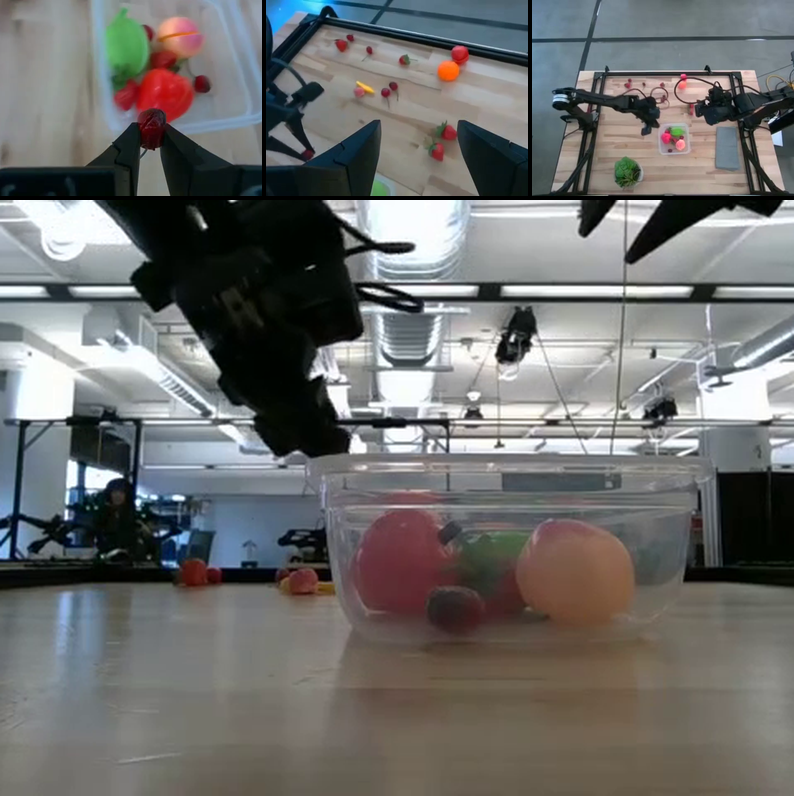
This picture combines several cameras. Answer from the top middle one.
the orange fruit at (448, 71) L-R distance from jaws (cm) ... right: 8.7
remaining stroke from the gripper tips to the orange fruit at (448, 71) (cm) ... 32.3
